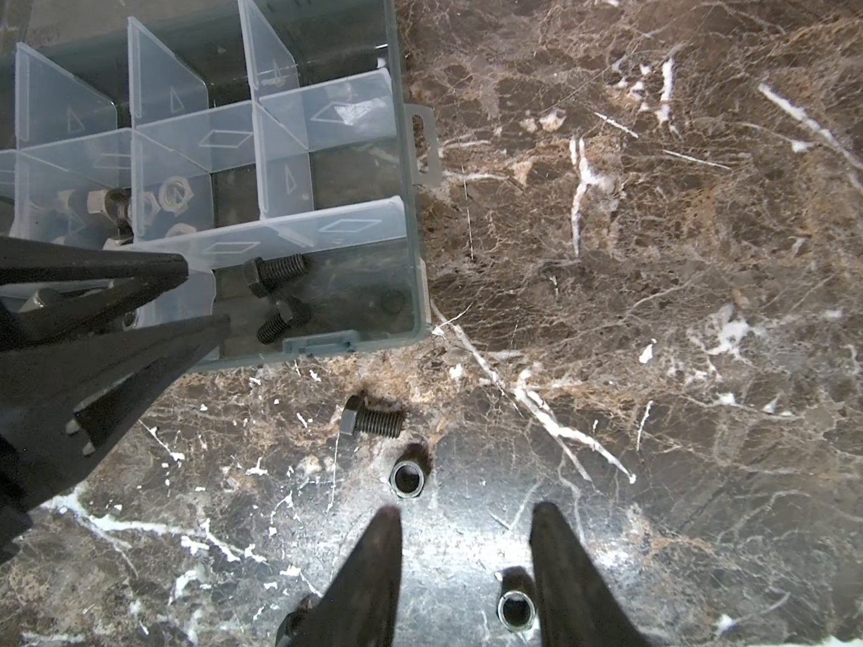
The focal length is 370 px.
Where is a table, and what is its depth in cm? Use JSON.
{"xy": [741, 271], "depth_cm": 21.7}
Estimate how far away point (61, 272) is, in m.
0.141
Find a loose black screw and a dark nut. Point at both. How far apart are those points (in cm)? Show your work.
Loose black screw: at (372, 423), depth: about 22.0 cm
Dark nut: at (515, 609), depth: about 20.7 cm
Gap in the image plane: about 12.4 cm
Depth gap = 22.0 - 20.7 = 1.3 cm
Distance = sqrt(gap in the image plane^2 + depth gap^2) = sqrt(12.4^2 + 1.3^2) = 12.5 cm
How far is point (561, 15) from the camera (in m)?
0.244
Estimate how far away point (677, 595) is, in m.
0.206
